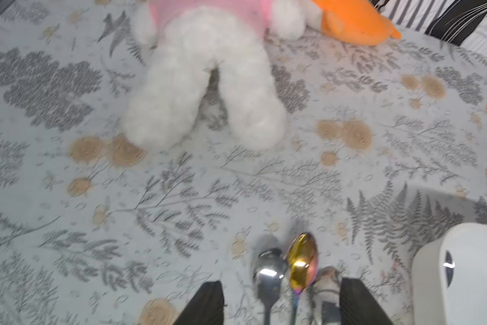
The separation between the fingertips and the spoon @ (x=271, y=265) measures 18.9 cm.
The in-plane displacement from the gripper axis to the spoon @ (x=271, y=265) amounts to 0.6 cm left and 14.1 cm down.
